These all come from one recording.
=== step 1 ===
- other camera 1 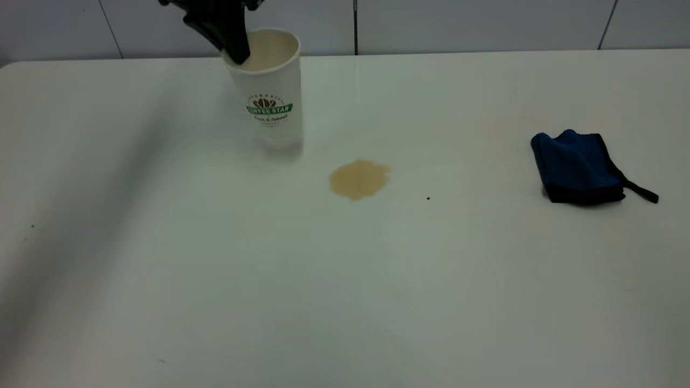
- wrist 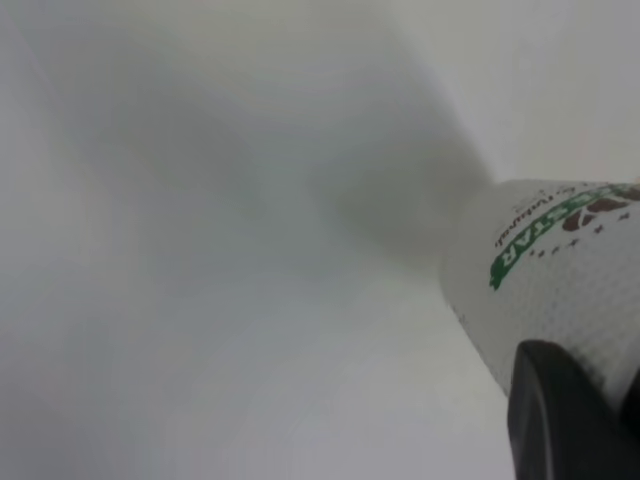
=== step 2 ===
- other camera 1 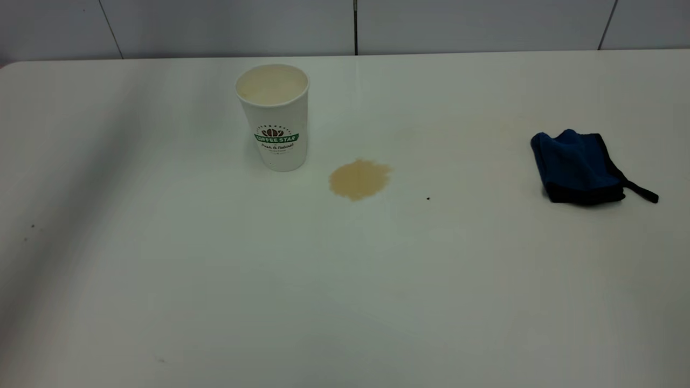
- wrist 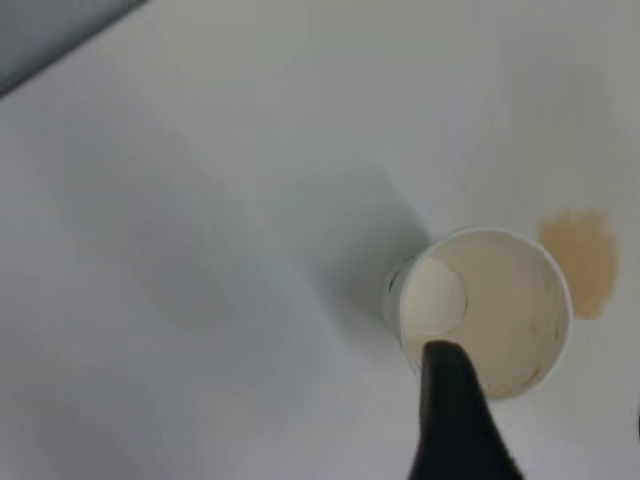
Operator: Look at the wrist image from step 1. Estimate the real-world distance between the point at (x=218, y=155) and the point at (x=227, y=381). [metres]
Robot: 0.097 m.
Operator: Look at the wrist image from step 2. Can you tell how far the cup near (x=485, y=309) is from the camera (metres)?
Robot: 0.376 m.
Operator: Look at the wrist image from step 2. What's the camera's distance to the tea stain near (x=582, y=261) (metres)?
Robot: 0.437 m.
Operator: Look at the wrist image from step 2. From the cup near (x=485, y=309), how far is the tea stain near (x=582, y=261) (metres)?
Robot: 0.108 m.
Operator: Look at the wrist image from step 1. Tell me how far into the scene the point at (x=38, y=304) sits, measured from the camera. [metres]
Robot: 0.244 m.
